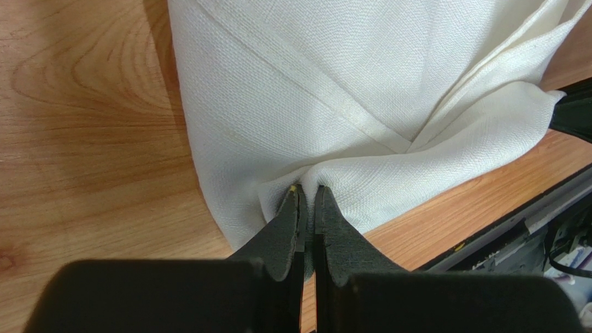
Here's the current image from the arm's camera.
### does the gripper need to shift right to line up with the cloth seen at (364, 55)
Yep

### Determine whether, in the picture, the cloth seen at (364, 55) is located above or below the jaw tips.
Above

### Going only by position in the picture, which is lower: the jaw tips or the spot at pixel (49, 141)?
The jaw tips

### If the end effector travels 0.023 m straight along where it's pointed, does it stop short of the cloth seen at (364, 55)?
Yep

